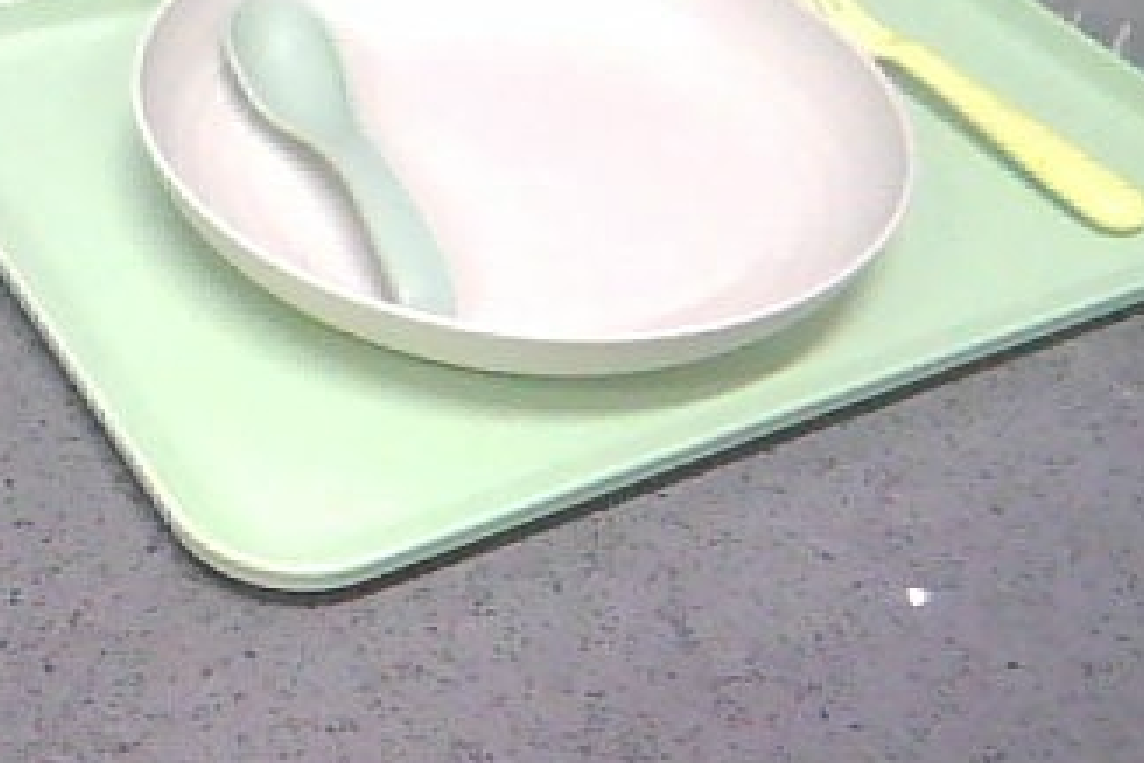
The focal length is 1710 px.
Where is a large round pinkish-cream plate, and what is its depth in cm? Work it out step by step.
Pixel: (648, 155)
Endpoints: (136, 69), (899, 213)
Apparent size = √((899 - 136)² + (213 - 69)²) = 776 px
Actual size ≈ 21.6 cm
Depth = focal length × actual size / apparent size = 1710 × 21.6 / 776 = 47.6 cm
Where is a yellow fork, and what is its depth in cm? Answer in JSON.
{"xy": [1100, 194], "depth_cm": 52.2}
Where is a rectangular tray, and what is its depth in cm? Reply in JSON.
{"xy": [306, 456], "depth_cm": 42.7}
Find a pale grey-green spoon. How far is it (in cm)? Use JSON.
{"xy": [281, 54], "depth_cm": 51.2}
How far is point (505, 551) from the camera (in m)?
0.415
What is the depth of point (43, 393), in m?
0.439
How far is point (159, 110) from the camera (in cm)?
48.2
